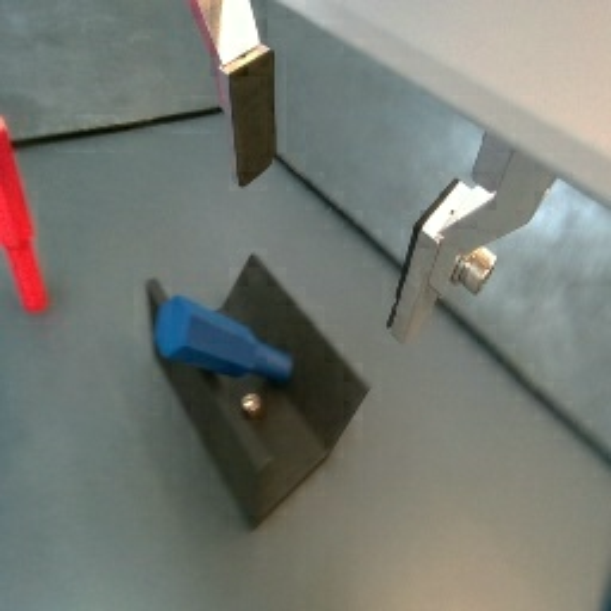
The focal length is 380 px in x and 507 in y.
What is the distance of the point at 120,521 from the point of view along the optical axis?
0.643 feet

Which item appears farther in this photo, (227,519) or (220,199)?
(220,199)

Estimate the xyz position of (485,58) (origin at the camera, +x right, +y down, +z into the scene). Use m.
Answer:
(0.032, -0.032, 0.063)

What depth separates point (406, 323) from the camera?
120mm

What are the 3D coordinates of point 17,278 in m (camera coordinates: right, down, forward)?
(-0.191, -0.015, 0.253)

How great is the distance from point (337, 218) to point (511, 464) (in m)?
0.24

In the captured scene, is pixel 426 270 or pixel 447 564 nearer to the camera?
pixel 426 270

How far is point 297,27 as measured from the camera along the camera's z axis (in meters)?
0.50

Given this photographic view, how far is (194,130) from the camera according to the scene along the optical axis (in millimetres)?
486

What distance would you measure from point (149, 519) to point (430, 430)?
0.19 metres

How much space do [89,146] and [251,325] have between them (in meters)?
0.28

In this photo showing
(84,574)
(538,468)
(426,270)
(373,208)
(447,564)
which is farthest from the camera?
(373,208)

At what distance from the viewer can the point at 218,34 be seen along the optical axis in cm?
10.8

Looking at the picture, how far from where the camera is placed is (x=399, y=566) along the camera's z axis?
0.677ft

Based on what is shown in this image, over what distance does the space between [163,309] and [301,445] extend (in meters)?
0.11

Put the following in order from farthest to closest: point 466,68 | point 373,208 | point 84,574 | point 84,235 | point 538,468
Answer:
point 373,208 > point 84,235 > point 538,468 > point 84,574 > point 466,68

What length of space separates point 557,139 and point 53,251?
34.8cm

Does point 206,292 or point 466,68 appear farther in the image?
point 206,292

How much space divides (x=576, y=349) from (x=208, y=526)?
29.2 cm

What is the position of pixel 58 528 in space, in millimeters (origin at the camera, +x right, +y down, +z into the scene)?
(-122, 85, 189)

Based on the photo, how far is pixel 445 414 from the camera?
277 millimetres

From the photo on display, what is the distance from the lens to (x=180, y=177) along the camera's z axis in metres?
0.41

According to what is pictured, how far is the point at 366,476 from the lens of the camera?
236 mm
